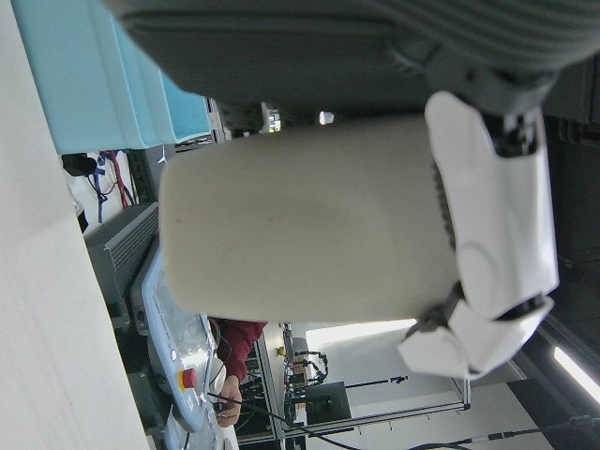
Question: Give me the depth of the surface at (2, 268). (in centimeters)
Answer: about 33.7 cm

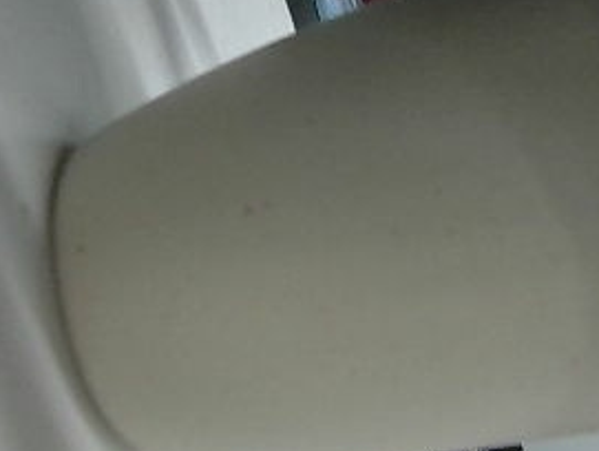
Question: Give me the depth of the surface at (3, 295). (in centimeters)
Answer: about 13.8 cm

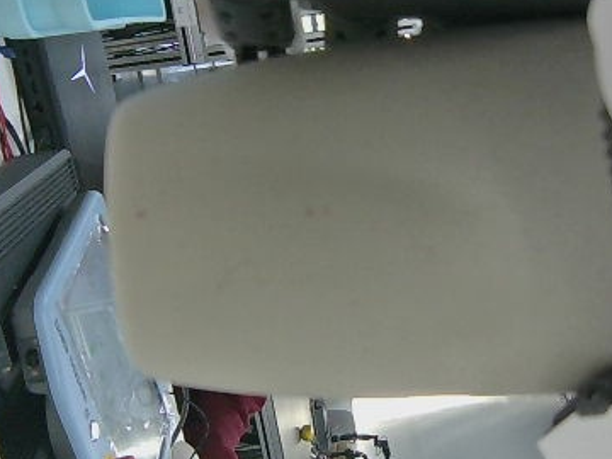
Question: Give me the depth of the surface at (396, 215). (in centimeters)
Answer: about 10.4 cm

